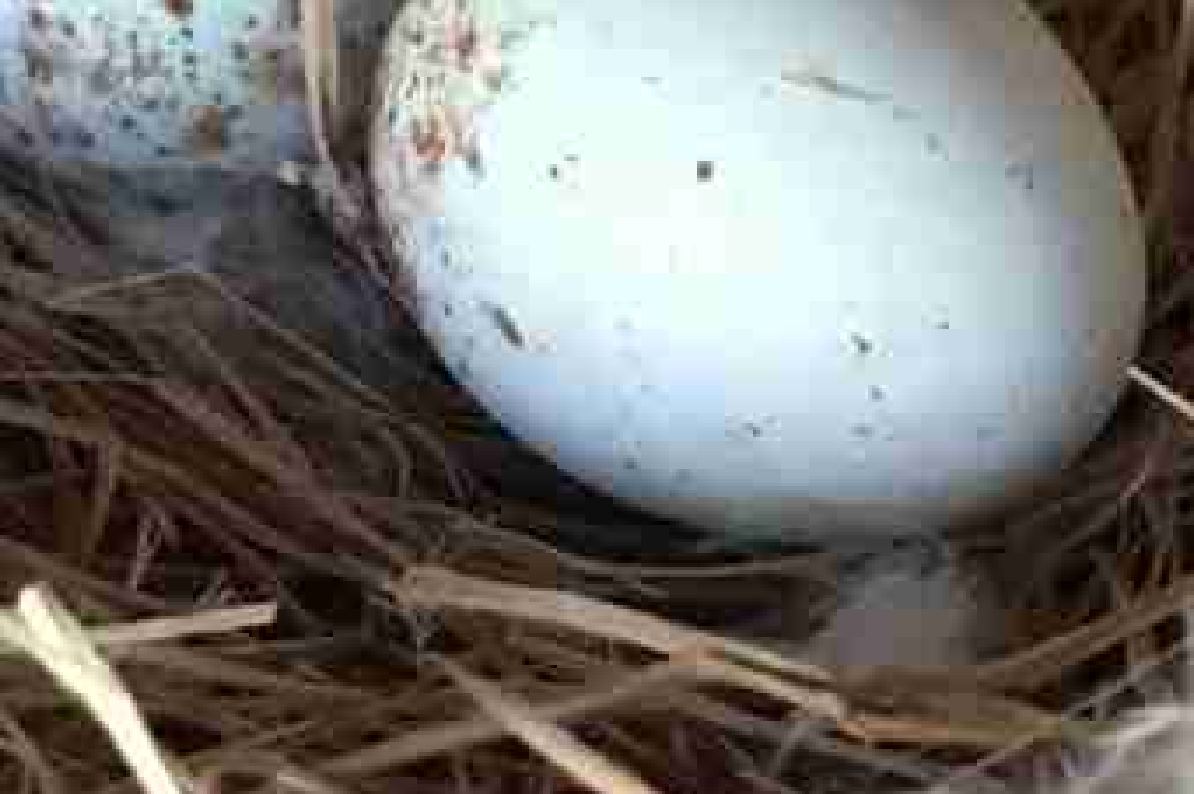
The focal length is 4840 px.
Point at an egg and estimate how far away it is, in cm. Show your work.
Position in the image: (754, 201)
Opposite edges: (411, 5), (1111, 403)
Apparent size = √((1111 - 411)² + (403 - 5)²) = 805 px
Actual size ≈ 5.2 cm
Distance = focal length · actual size / apparent size = 4840 · 5.2 / 805 = 31.3 cm
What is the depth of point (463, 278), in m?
0.319
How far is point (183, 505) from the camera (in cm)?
32.8
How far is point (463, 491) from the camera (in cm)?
33.6
